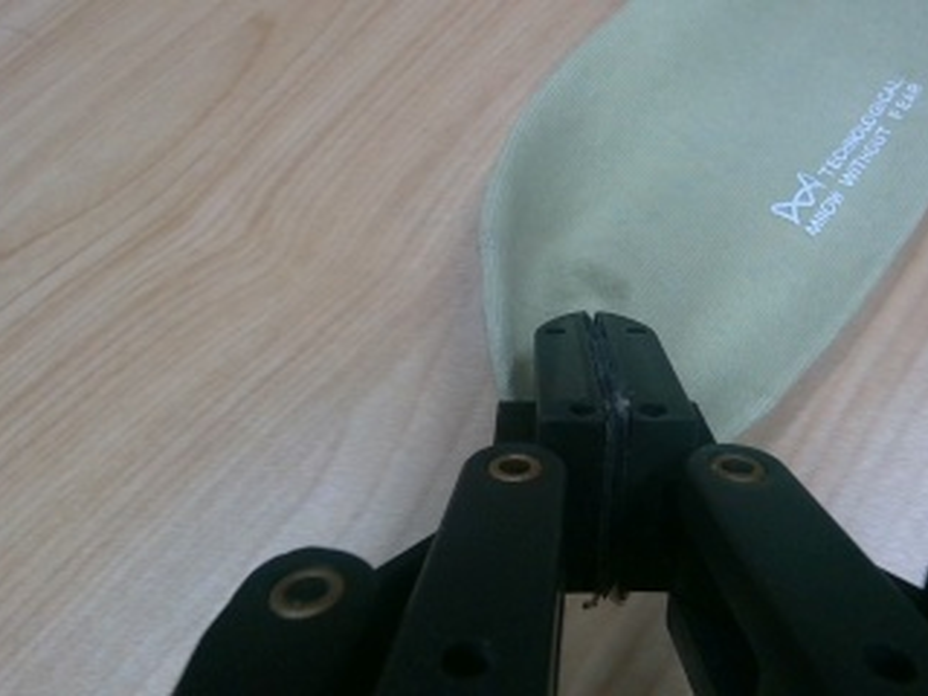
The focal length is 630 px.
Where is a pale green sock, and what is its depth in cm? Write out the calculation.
Location: (738, 140)
Edges: (589, 38), (885, 266)
Apparent size = √((885 − 589)² + (266 − 38)²) = 374 px
Real size ≈ 7.4 cm
Depth = focal length × real size / apparent size = 630 × 7.4 / 374 = 12.5 cm
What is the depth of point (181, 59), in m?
0.159
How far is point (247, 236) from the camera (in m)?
0.135
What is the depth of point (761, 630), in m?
0.054
